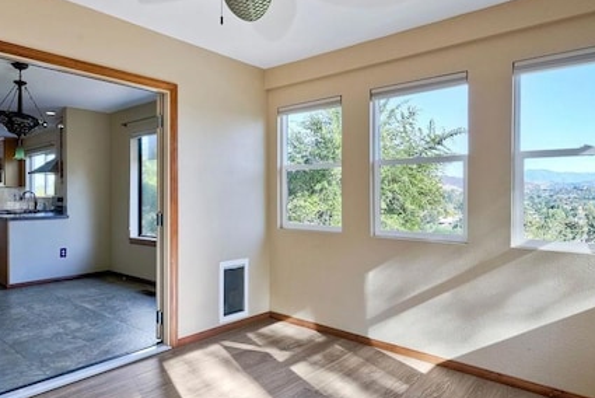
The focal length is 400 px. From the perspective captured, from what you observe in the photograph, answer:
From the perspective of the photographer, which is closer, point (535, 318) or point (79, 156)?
point (535, 318)

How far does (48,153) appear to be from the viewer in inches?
263

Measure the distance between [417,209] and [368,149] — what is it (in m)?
0.64

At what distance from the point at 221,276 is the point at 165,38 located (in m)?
2.08

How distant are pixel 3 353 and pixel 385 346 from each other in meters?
3.06

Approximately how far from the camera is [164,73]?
3.09m

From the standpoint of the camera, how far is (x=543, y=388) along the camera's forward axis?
270 centimetres

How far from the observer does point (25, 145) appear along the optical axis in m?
7.09

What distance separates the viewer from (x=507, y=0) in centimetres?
279

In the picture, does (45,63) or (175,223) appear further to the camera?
(175,223)

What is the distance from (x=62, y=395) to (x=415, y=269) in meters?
2.62

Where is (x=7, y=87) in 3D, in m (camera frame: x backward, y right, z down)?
(-4.54, -3.58, -1.38)

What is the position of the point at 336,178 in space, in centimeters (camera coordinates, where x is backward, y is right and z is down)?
(-374, 34, -19)

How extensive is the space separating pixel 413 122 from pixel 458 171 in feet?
1.75

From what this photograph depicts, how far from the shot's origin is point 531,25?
2.74 m

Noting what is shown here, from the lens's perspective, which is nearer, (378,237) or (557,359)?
(557,359)

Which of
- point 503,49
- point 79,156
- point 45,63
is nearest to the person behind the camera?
point 45,63

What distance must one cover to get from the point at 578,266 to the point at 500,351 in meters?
0.74

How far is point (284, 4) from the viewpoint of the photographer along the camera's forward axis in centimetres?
270

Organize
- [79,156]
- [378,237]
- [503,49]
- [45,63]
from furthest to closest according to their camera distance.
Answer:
[79,156] > [378,237] > [503,49] > [45,63]

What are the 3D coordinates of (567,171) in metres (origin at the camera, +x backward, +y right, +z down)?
(-2.72, 1.67, -0.17)

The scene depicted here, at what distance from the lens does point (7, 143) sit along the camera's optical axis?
7376mm

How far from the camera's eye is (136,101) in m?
5.40
